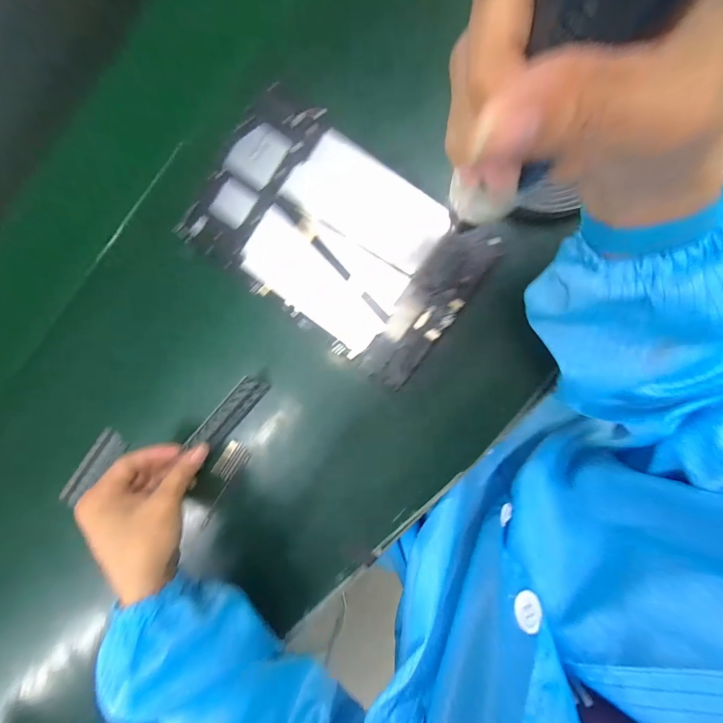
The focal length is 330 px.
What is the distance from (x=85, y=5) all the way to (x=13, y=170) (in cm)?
19.4

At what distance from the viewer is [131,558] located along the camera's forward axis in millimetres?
239

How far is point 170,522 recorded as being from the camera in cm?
25.9

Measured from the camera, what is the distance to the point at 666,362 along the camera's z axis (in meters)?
0.20

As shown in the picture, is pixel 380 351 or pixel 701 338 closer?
pixel 701 338

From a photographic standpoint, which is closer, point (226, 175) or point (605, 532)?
point (605, 532)

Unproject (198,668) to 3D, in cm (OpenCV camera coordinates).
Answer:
(-11.5, 21.7, 23.4)

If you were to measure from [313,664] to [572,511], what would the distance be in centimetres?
26.9

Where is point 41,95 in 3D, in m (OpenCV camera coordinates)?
(-0.317, -0.264, 0.328)

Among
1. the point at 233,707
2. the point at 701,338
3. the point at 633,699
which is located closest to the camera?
the point at 633,699

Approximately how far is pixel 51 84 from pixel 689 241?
541 mm

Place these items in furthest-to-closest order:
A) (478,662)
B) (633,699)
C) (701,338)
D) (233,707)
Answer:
(233,707)
(478,662)
(701,338)
(633,699)

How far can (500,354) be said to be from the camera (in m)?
0.32

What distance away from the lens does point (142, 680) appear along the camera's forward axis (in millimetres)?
212

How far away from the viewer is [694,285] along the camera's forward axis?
0.516 feet

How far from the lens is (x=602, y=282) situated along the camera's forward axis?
17.7cm

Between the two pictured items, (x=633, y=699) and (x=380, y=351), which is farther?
(x=380, y=351)

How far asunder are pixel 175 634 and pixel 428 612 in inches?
7.05

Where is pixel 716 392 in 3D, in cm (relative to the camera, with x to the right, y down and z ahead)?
(21.8, 1.9, 20.3)

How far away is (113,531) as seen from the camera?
0.24 metres

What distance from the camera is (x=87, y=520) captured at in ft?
0.79

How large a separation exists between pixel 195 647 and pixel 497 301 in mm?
365

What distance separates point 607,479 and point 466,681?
175 mm
